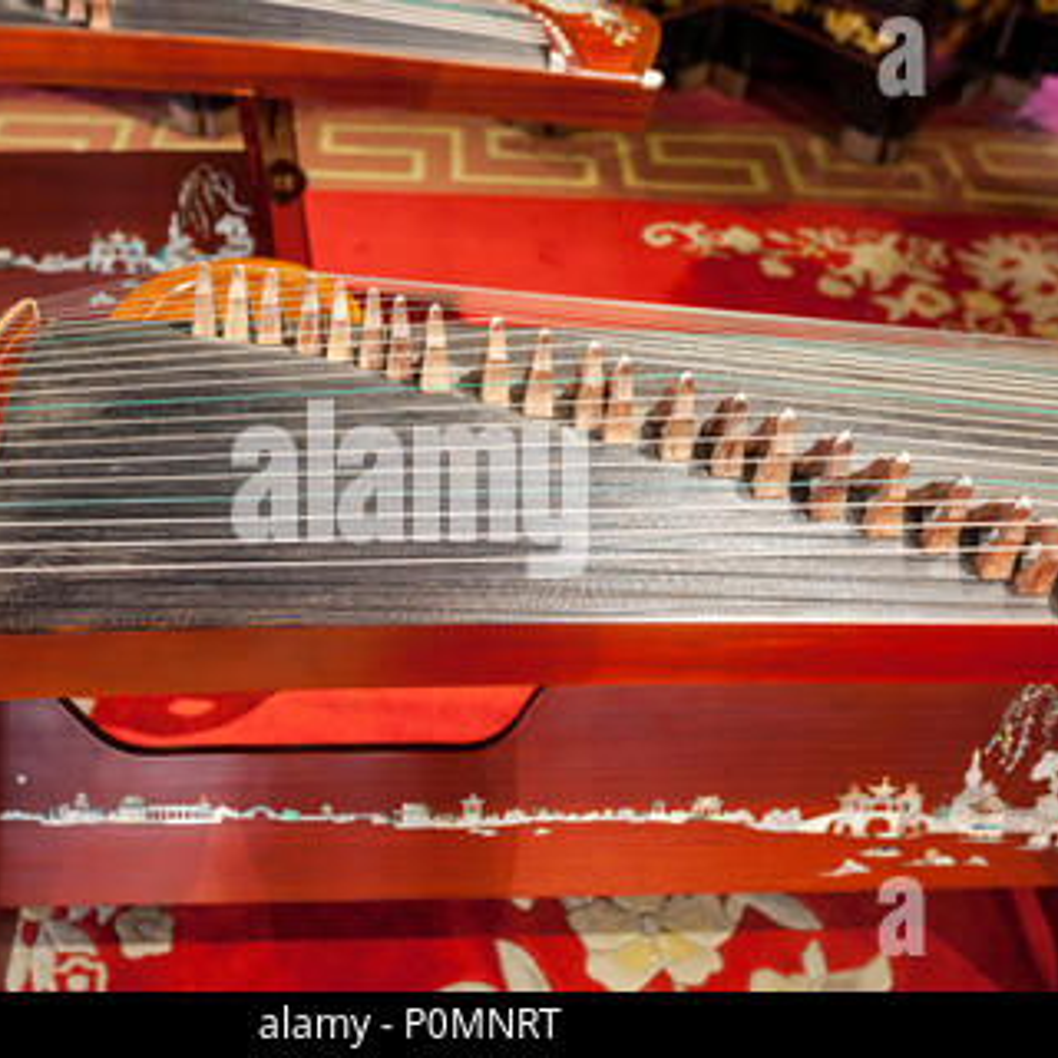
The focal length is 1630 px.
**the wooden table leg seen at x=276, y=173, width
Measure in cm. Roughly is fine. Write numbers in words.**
five centimetres

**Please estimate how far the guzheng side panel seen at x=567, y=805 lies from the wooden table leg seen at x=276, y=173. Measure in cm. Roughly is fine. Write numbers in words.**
seventy centimetres

